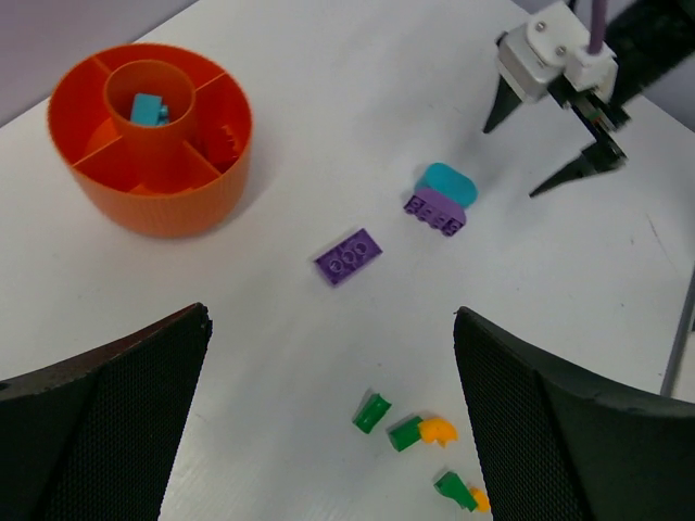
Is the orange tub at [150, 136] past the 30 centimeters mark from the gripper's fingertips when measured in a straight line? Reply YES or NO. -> NO
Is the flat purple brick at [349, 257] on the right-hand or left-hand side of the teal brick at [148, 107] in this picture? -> right
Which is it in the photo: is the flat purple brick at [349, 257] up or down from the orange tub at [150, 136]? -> down
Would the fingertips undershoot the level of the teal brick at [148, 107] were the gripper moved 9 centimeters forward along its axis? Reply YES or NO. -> YES
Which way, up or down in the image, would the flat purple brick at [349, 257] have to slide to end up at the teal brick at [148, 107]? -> up
